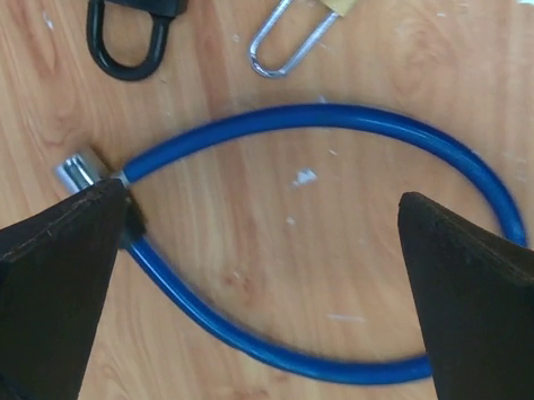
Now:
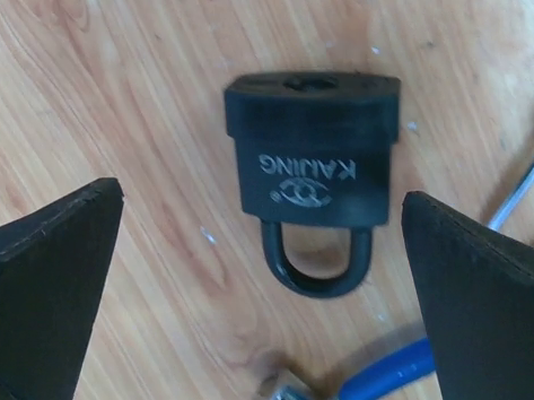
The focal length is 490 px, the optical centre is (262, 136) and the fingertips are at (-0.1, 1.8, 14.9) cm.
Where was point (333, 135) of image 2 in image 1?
out of view
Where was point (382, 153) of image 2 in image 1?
out of view
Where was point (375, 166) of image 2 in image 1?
out of view
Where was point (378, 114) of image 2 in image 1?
out of view
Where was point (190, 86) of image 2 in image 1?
out of view
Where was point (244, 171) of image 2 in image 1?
out of view
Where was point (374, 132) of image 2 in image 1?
out of view
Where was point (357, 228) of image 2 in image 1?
[156, 18]
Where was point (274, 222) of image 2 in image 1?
[97, 1]
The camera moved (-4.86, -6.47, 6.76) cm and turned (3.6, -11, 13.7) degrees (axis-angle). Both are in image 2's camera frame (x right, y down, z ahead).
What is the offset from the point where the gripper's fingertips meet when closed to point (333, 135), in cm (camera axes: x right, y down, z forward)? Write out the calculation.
Match in image 1: out of view, so can't triangulate
Depth by eye ≈ 15.1 cm
Right of the camera = (x − centre x) × depth / focal length = (333 − 262) × 15.1 / 490 = 2.2 cm
Down from the camera = (y − centre y) × depth / focal length = (135 − 136) × 15.1 / 490 = 0.0 cm
Offset = (right, down, depth) − fingertips = (2.2, 0.0, 15.1) − (-0.1, 1.8, 14.9) = (2.3, -1.8, 0.2) cm
Between the fingers? no
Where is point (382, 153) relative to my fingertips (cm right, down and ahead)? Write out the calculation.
Match in image 1: out of view, so can't triangulate
Depth by eye ≈ 15.1 cm
Right of the camera = (x − centre x) × depth / focal length = (382 − 262) × 15.1 / 490 = 3.7 cm
Down from the camera = (y − centre y) × depth / focal length = (153 − 136) × 15.1 / 490 = 0.5 cm
Offset = (right, down, depth) − fingertips = (3.7, 0.5, 15.1) − (-0.1, 1.8, 14.9) = (3.8, -1.3, 0.2) cm
Between the fingers? maybe
